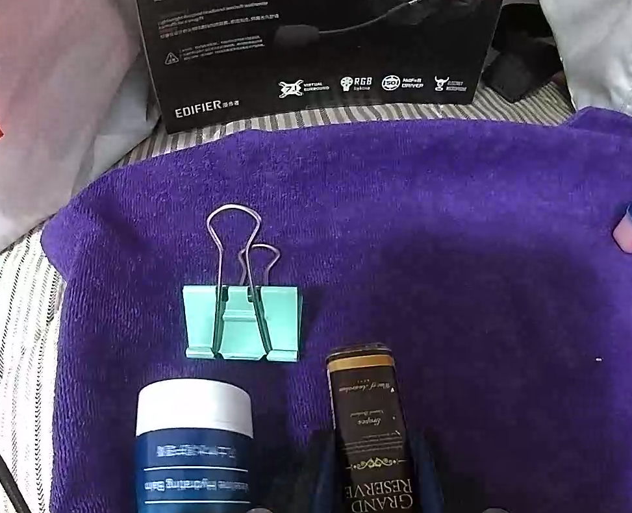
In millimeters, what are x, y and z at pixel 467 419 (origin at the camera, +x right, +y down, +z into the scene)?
(52, 55, 121)

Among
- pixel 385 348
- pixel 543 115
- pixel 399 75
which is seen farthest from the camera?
pixel 543 115

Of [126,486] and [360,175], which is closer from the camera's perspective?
[126,486]

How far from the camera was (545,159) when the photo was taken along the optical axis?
184 mm

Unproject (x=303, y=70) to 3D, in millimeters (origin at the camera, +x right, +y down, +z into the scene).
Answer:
(-11, -114, 225)

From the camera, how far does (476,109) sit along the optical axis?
26.1 centimetres

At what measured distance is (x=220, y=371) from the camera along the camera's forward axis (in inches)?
5.35

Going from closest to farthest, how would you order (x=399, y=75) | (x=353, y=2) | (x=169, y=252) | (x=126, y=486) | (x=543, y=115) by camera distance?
(x=126, y=486) < (x=169, y=252) < (x=353, y=2) < (x=399, y=75) < (x=543, y=115)

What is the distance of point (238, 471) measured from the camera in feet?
0.295

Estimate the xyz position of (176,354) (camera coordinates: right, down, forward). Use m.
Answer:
(-0.053, 0.034, 0.140)

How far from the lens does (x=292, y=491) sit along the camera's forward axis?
82 mm

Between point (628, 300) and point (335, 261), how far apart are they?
14.4cm

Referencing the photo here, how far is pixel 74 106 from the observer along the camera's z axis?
6.73 inches

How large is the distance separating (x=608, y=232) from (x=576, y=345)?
0.274 feet

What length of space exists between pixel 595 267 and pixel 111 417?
216 mm

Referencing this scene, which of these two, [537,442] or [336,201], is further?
[336,201]

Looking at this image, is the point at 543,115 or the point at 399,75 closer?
the point at 399,75

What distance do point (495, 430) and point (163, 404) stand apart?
0.109 meters

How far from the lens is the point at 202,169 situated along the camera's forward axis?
0.164 m

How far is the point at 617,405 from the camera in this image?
0.390 ft

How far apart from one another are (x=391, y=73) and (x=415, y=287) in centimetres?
15.5

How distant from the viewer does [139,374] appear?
128mm

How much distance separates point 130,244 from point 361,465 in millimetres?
122
